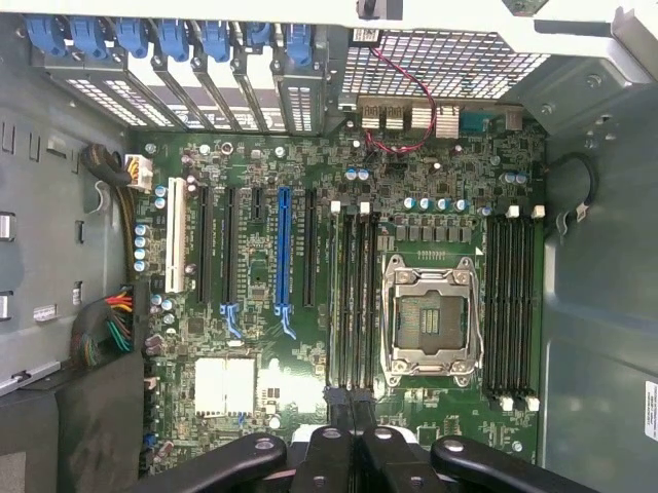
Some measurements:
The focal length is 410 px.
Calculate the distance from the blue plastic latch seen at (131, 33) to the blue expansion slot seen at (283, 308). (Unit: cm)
19.9cm
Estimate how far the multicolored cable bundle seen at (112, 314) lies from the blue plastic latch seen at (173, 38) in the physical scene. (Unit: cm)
18.0cm
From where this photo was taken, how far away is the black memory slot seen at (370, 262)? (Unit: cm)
32.2cm
